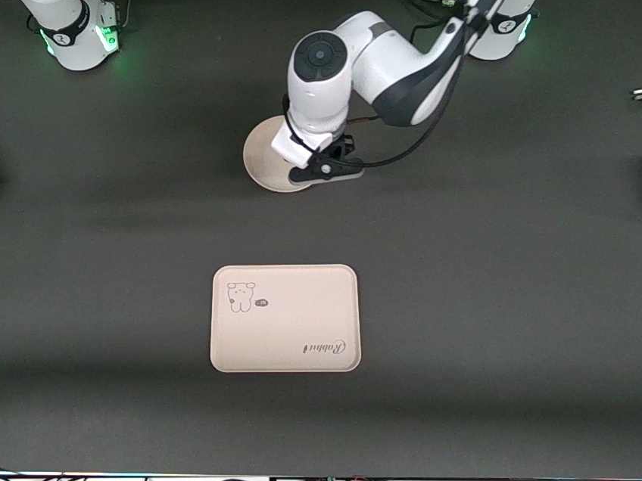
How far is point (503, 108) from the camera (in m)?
1.177
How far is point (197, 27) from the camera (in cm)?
128.9
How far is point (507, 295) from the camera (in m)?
1.020
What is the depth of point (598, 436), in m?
0.924
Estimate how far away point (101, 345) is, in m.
1.021
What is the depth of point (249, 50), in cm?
125.7
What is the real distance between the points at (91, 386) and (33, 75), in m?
0.792
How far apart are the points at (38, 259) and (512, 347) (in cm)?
101.7
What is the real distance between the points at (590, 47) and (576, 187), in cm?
39.5
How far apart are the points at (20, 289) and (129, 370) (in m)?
0.308
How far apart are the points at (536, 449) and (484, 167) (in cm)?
58.2
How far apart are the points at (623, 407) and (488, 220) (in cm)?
42.7
